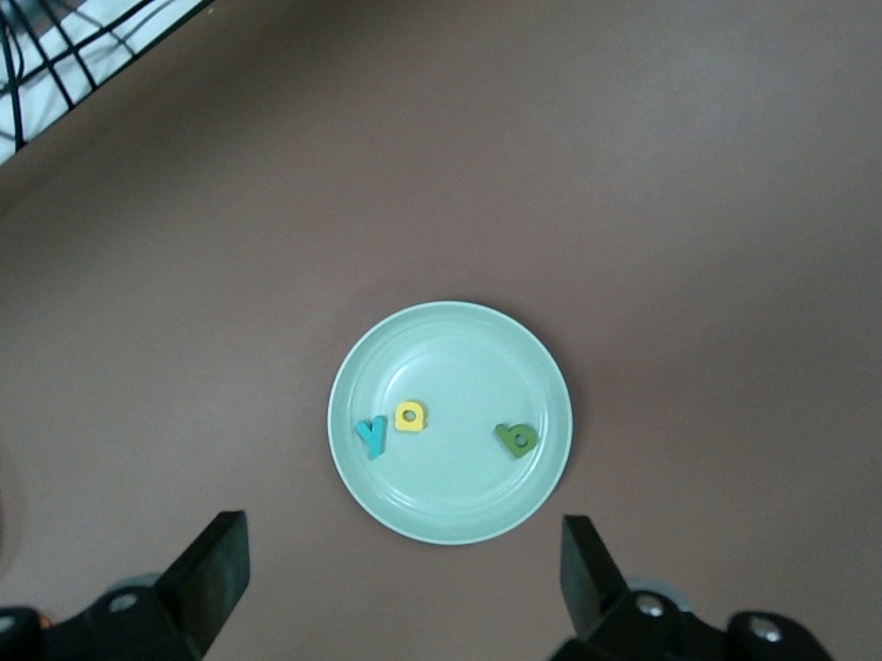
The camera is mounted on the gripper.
The blue plate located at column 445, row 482 is positioned to the gripper's right.
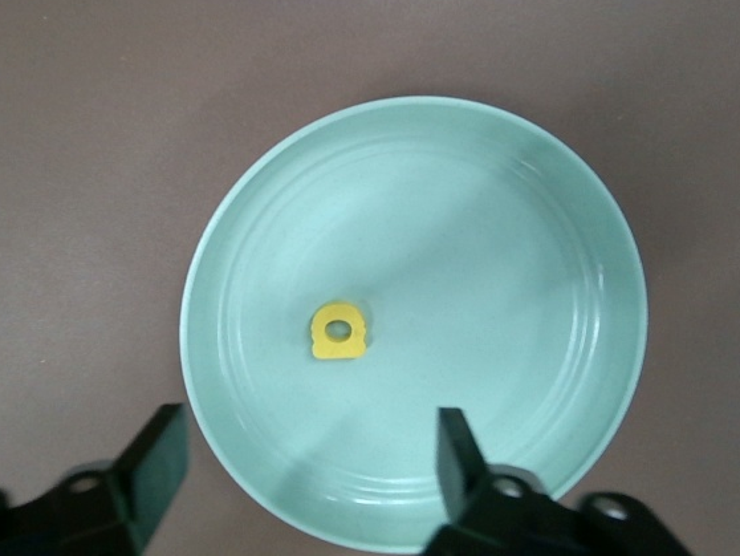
The green plate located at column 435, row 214 is positioned to the gripper's right.
